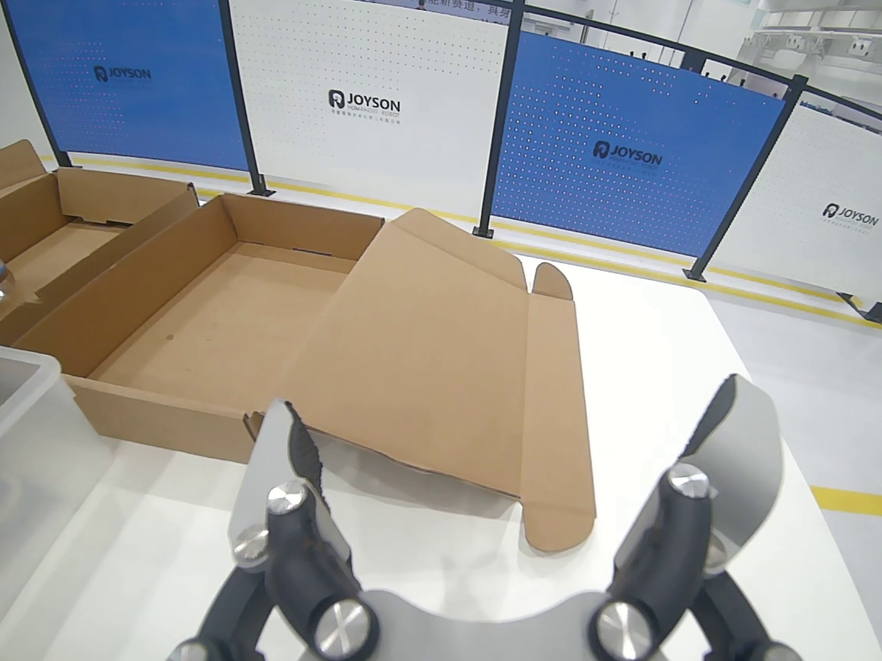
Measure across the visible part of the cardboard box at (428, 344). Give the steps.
Real span: about 27.1 cm
Edge pixels: (335, 294), (586, 429)
Apparent span = sqrt((586 - 335)^2 + (429 - 294)^2) = 285 px
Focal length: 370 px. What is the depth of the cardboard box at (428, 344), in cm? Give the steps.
Depth = focal length * real span / apparent span = 370 * 27.1 / 285 = 35.2 cm
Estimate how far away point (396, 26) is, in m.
1.746
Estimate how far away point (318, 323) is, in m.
0.313
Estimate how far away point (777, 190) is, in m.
2.061
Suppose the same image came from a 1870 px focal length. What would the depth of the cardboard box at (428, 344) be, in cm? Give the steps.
Depth = focal length * real span / apparent span = 1870 * 27.1 / 285 = 177.8 cm
